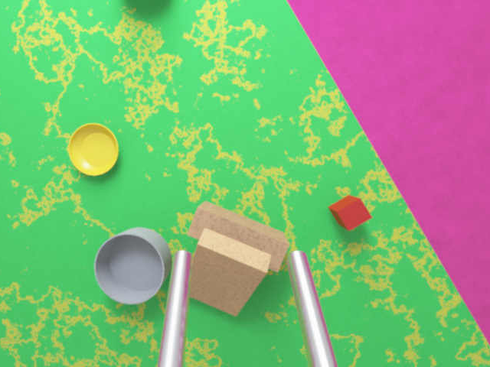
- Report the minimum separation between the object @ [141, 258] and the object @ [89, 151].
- 0.077m
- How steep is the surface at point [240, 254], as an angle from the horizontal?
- 51°
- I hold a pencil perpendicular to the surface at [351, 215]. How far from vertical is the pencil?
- 0°
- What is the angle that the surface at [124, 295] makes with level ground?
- 89°
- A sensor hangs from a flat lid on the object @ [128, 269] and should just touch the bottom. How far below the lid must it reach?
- 0.031m
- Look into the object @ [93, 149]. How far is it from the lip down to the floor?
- 0.011m
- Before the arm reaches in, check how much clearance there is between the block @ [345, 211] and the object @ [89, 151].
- 0.264m
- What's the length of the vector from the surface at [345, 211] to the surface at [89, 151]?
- 0.317m
